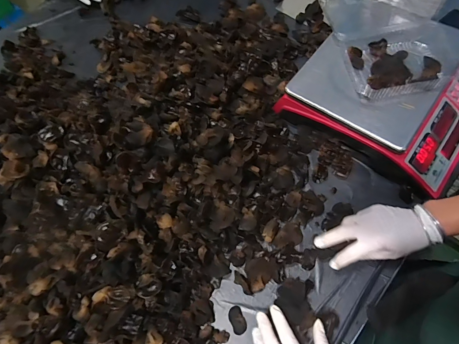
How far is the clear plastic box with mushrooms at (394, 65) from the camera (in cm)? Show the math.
Endpoints: (353, 79), (441, 62)
Actual size: about 15.2 cm
Size in the image = sqrt((441 - 353)^2 + (79 - 62)^2) = 90 px
Focal length: about 310 px
Depth = focal length * actual size / size in the image = 310 * 15.2 / 90 = 52.4 cm
